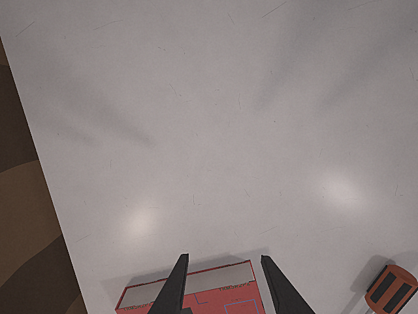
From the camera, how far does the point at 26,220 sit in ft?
1.119

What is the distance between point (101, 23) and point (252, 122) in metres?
0.148

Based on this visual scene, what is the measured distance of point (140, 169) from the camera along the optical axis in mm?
190

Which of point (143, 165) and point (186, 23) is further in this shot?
point (143, 165)

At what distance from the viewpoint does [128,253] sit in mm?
218

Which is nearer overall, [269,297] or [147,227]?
[147,227]

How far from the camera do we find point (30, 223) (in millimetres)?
348

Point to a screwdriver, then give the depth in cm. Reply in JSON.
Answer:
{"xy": [390, 290], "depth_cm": 20.0}

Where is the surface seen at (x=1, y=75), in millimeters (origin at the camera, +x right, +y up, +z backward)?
(-338, 131, -313)

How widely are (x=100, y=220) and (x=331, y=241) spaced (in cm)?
25.1

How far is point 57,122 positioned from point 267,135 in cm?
19.5

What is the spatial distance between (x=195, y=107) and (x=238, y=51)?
5.7cm

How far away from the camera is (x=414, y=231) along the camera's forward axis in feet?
0.667

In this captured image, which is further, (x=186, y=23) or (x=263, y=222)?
(x=263, y=222)

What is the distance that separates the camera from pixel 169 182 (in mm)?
193

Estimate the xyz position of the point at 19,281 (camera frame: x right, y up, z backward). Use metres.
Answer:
(-0.319, -0.210, -0.325)

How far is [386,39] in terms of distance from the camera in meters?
0.155

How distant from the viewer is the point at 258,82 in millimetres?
166
